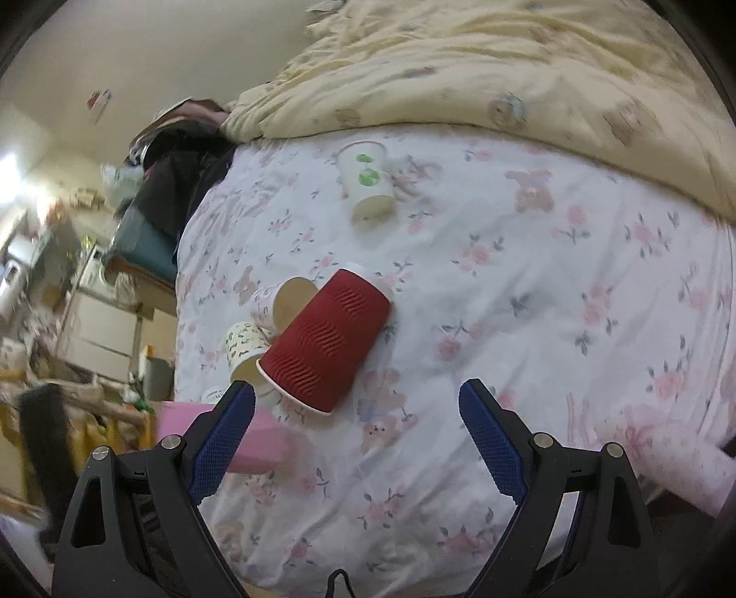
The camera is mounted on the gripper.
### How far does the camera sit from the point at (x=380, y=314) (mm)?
255 millimeters

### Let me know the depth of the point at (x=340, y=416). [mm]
264 millimeters

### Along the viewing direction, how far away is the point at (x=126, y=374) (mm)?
1892 millimeters

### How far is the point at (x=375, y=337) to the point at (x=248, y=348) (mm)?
138 millimeters

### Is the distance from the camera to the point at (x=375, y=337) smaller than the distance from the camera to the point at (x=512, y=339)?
no

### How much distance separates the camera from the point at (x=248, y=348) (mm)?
290 millimeters

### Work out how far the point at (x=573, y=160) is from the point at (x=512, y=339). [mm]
210 millimeters

